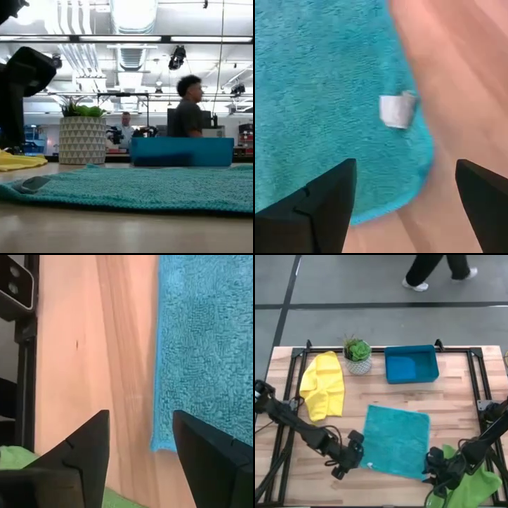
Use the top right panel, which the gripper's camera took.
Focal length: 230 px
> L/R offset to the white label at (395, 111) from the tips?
Left: 4mm.
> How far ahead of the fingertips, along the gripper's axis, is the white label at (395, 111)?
About 52mm.
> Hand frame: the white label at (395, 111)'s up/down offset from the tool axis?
Up: 14mm.
